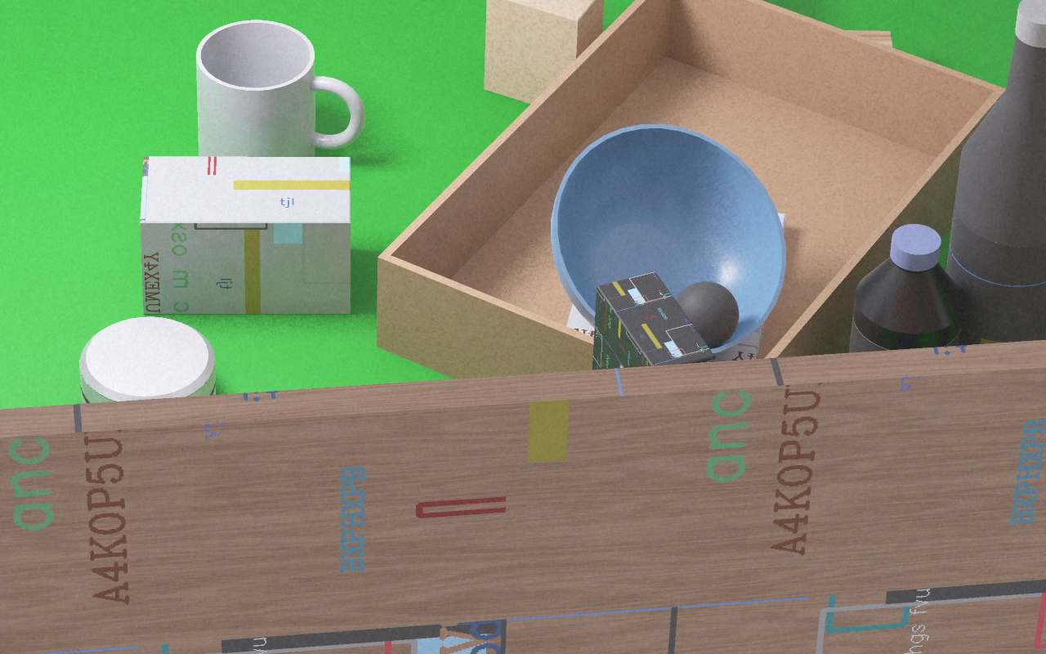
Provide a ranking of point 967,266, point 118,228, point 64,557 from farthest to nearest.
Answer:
point 118,228, point 967,266, point 64,557

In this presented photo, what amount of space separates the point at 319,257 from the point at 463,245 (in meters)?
0.11

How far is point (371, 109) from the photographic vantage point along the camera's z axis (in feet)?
9.35

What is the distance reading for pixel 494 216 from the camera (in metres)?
2.73

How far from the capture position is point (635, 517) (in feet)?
6.51

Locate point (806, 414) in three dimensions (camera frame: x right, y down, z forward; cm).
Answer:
(13.5, 4.1, 195.5)

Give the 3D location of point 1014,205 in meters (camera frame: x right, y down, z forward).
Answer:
(0.299, -0.074, 2.497)

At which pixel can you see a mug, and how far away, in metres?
[265,94], 2.729 metres

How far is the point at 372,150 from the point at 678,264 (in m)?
0.26

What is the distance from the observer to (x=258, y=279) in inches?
104.69

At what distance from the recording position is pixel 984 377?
6.414 feet

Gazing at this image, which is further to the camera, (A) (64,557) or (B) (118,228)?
(B) (118,228)

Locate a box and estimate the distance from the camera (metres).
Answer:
(246, 235), 2.635 metres

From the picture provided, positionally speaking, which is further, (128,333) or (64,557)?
(128,333)

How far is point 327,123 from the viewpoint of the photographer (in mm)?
2837

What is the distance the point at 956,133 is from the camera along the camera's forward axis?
2.80m

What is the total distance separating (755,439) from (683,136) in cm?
71.1

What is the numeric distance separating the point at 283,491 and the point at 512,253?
0.81m

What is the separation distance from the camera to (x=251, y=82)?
2816mm
